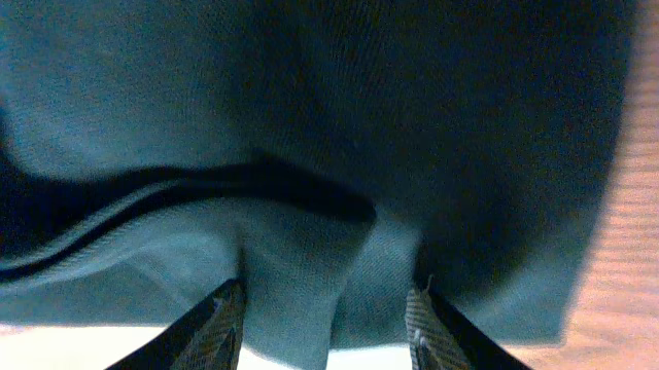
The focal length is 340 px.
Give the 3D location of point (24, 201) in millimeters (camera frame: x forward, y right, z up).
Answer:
(126, -115, -7)

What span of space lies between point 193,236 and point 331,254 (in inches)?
1.98

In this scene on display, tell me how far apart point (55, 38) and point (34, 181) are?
0.056 m

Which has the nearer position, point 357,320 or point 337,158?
point 337,158

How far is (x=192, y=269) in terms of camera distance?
131 millimetres

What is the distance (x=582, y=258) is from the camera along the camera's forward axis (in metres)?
0.124

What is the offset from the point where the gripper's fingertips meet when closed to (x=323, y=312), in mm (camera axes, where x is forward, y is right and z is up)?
(32, -1, -14)

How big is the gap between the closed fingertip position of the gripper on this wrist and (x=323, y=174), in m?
0.042

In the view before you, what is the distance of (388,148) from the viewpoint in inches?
4.23

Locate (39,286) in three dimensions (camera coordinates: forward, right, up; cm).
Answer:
(14.5, -12.6, -4.5)

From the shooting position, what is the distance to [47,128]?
0.113 metres

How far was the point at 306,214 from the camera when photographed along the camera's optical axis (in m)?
0.111

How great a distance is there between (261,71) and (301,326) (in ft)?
0.308

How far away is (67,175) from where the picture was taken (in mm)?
121

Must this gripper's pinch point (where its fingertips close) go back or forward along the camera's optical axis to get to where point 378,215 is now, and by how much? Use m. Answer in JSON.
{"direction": "forward", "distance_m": 0.021}

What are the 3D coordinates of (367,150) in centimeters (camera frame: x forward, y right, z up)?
(10.8, 1.3, 1.1)

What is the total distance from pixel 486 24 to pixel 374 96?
35 millimetres

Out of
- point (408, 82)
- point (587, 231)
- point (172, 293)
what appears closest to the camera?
point (408, 82)

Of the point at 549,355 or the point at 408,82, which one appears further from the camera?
the point at 549,355

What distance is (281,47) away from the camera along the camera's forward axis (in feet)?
0.317

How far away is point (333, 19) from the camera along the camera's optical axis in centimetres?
9.2

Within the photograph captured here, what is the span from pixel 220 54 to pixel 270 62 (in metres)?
0.015

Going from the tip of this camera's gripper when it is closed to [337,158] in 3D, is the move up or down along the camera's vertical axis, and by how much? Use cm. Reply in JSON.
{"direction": "up", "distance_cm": 4.3}

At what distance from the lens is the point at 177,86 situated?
103 mm

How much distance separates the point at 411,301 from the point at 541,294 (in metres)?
0.070

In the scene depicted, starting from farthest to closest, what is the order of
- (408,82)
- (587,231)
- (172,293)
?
(172,293), (587,231), (408,82)
